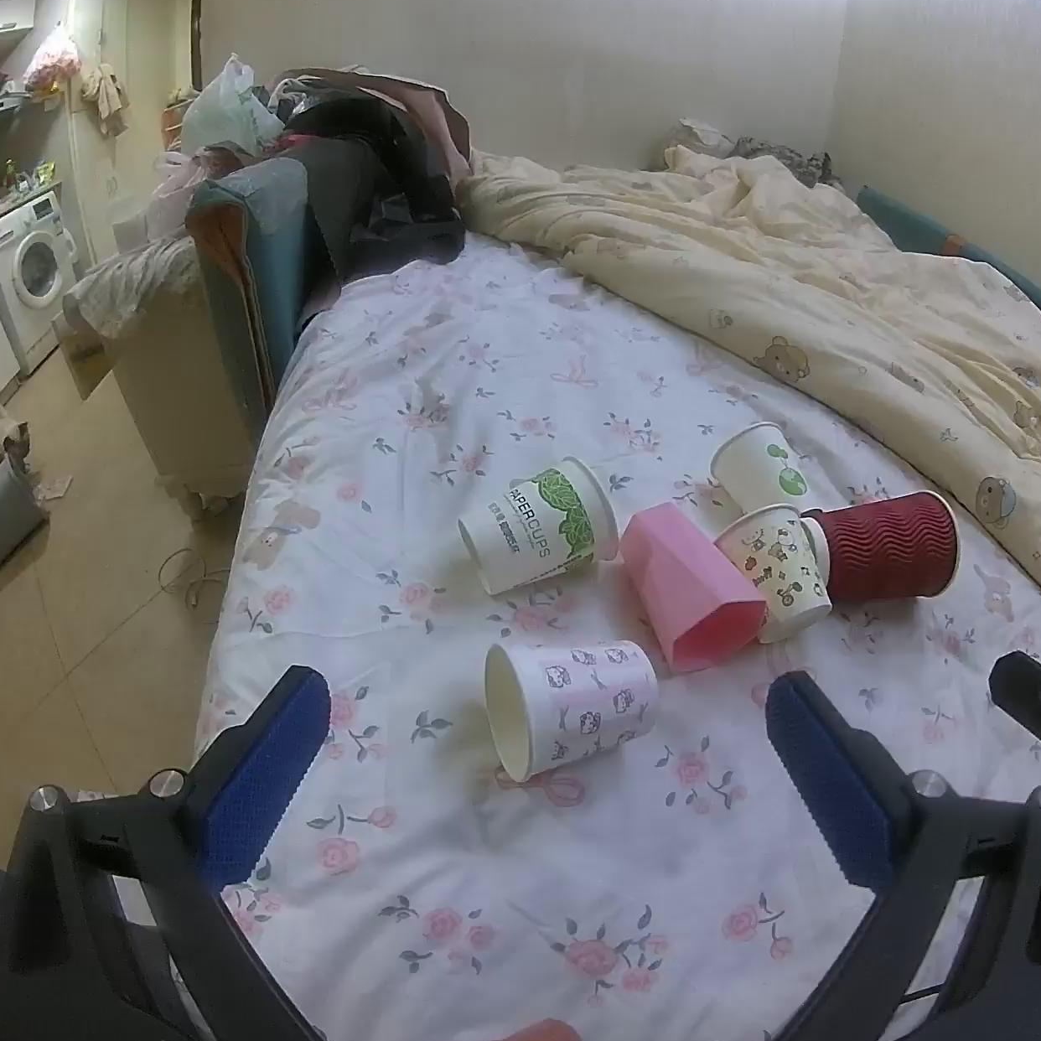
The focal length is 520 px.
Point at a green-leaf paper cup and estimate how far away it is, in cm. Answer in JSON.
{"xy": [540, 537], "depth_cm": 29.8}
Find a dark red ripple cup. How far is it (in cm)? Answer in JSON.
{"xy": [892, 546], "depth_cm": 30.6}
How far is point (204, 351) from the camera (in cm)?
61.8
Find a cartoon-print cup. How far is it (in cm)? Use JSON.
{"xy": [779, 571], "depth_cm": 29.1}
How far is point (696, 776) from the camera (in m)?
0.254
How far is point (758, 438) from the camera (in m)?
0.373
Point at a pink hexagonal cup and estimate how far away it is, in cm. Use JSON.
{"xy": [691, 587], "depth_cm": 27.8}
